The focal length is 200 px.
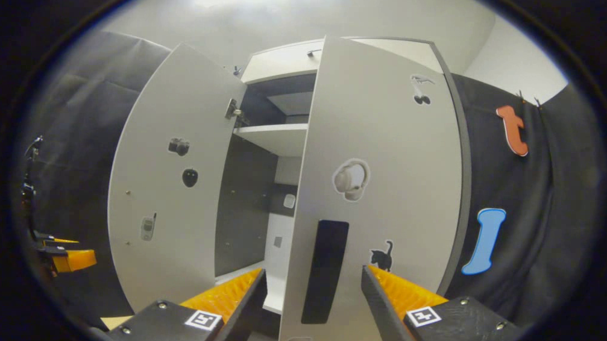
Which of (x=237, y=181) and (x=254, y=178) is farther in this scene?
(x=254, y=178)

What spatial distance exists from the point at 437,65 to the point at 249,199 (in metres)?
0.625

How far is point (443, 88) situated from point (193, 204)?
54.5 centimetres

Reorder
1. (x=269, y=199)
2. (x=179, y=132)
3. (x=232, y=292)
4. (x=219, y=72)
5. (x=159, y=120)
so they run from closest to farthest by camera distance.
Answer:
(x=232, y=292) < (x=159, y=120) < (x=179, y=132) < (x=219, y=72) < (x=269, y=199)

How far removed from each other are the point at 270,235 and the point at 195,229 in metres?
0.342

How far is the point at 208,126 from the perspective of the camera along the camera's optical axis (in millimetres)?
357

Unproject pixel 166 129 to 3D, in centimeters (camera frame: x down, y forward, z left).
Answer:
(-8.6, 26.3, 23.1)

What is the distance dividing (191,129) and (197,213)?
0.192 meters

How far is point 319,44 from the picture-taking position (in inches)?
16.26

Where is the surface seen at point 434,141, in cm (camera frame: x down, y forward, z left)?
(-5.5, 23.8, -19.2)

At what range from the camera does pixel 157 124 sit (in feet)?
0.798

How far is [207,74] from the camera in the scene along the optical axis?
31.6 centimetres

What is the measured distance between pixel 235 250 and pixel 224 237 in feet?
0.263

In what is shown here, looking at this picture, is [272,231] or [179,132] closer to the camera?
[179,132]

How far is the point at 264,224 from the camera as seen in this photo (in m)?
0.622

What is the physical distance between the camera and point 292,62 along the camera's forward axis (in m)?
0.416

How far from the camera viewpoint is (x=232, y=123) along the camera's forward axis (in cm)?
42.4

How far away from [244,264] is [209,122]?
0.479 meters

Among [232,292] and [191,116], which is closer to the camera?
[232,292]

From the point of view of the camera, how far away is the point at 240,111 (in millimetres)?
424

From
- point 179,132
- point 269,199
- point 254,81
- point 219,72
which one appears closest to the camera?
point 179,132

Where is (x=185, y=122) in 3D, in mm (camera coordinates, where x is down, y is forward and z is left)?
(-107, 300, 215)

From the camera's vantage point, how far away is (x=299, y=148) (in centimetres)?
55.1
